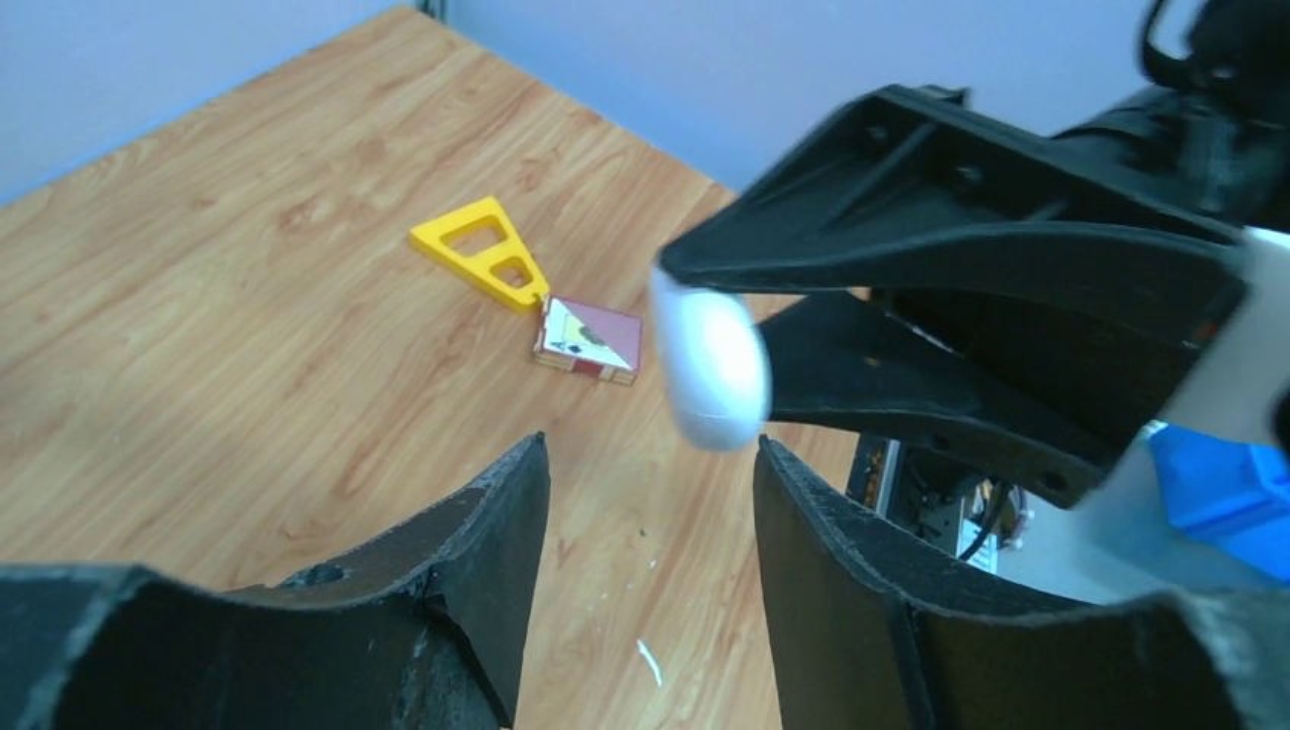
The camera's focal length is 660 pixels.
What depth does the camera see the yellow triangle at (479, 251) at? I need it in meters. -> 0.623 m.
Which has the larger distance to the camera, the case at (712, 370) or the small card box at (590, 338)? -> The small card box.
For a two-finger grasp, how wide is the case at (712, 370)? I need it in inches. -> 1.0 in.
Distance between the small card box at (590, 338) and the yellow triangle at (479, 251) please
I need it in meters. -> 0.142 m.
